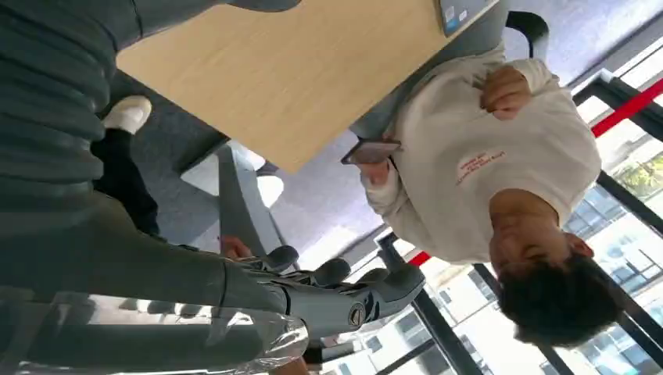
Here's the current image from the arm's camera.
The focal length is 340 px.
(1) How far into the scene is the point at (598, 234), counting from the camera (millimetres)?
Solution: 2685 millimetres
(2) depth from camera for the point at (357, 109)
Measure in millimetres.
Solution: 626 millimetres
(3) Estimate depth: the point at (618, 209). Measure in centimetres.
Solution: 267.3 centimetres
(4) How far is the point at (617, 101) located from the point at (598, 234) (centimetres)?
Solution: 111.9 centimetres
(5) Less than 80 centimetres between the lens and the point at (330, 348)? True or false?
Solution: false
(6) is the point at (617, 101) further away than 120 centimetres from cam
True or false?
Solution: true
